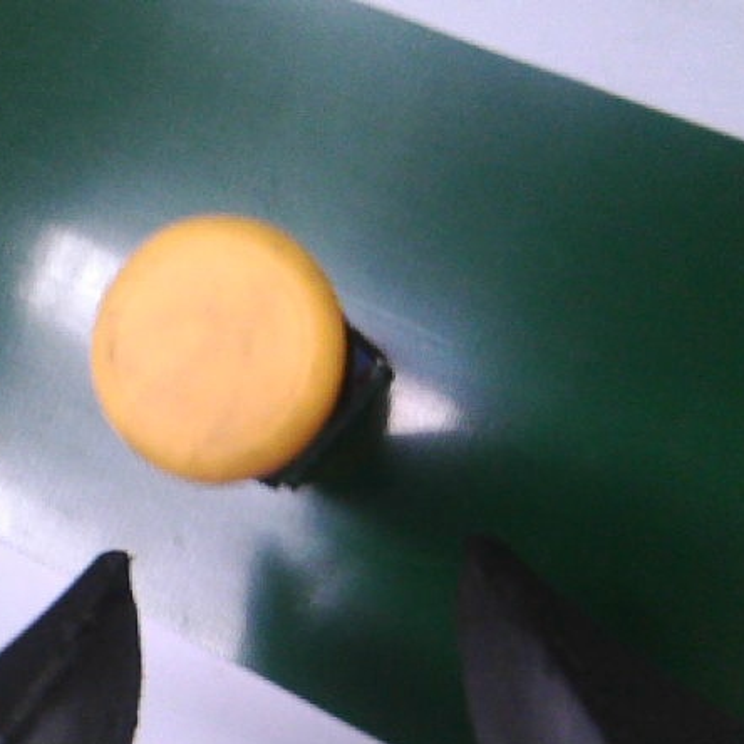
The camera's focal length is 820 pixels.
gripper move toward the yellow button at [220, 325] (cm)	left: 1.2, up: 4.1 and forward: 0.3
